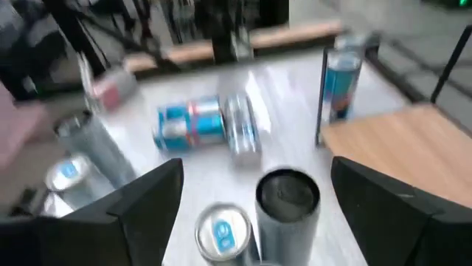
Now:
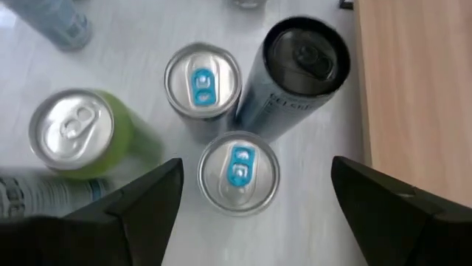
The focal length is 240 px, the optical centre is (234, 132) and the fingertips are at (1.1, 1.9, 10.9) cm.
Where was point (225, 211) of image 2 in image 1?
out of view
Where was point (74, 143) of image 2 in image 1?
out of view
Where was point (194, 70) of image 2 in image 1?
[215, 224]
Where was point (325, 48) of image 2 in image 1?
[299, 185]
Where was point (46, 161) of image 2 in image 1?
out of view
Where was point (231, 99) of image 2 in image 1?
[246, 239]
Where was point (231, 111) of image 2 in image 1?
[249, 250]
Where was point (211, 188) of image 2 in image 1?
out of view
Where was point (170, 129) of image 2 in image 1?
out of view
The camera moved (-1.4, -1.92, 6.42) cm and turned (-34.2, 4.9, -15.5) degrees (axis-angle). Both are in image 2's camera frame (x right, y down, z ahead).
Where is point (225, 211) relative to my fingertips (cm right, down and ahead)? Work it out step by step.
In image 1: out of view, so can't triangulate
Depth ≈ 14.9 cm
Right of the camera = (x - centre x) · depth / focal length = (225 - 234) · 14.9 / 240 = -0.6 cm
Down from the camera = (y - centre y) · depth / focal length = (211 - 132) · 14.9 / 240 = 4.9 cm
Offset = (right, down, depth) - fingertips = (-0.6, 4.9, 14.9) - (1.1, 1.9, 10.9) = (-1.7, 3.0, 4.0) cm
Would the fingertips close on that exact spot? no
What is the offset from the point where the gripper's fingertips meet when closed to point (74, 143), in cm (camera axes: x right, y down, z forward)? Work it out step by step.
In image 1: out of view, so can't triangulate
Depth ≈ 15.6 cm
Right of the camera ≈ -10.6 cm
Down from the camera ≈ 0.7 cm
Offset = (right, down, depth) - fingertips = (-10.6, 0.7, 15.6) - (1.1, 1.9, 10.9) = (-11.7, -1.2, 4.7) cm
Would the fingertips close on that exact spot? no
